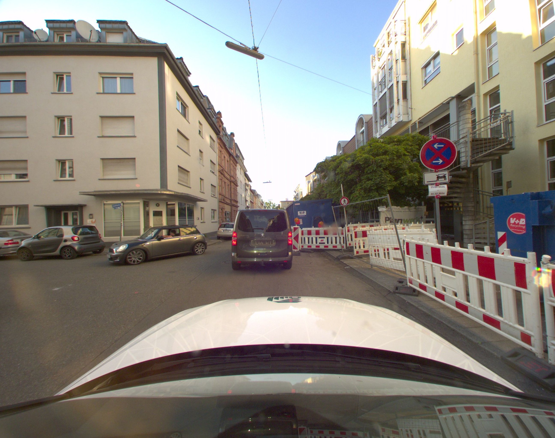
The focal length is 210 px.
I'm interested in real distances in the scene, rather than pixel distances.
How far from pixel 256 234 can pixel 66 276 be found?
19.2ft

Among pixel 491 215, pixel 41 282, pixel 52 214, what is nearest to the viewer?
pixel 491 215

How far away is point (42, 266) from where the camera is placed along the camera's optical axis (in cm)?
775

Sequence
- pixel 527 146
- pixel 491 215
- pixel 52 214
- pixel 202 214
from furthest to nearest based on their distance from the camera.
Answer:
1. pixel 202 214
2. pixel 52 214
3. pixel 527 146
4. pixel 491 215

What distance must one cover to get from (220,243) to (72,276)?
8.63 meters

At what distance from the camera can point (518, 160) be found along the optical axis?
8.27 meters

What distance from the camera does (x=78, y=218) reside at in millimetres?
15166

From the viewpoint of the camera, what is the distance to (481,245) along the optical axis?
2.51 metres

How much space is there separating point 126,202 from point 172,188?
2868 mm

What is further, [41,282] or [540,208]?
[41,282]

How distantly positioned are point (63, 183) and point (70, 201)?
122cm

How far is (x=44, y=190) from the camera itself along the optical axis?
13.1 metres

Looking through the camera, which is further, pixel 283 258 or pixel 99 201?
pixel 99 201

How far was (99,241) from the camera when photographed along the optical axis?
10.7 metres

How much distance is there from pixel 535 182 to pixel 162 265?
14004 mm

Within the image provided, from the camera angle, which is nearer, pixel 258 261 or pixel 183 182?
pixel 258 261

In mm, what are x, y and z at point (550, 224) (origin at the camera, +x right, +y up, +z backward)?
(3717, -91, -2865)

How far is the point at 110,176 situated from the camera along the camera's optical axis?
528 inches

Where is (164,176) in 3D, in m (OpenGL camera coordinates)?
(-7.53, 2.65, -13.39)

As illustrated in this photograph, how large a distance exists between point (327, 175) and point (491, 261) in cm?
1021

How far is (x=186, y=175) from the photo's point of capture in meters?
17.2

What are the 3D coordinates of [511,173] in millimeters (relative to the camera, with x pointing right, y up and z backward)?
(9448, 1778, -8512)

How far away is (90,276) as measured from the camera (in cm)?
619
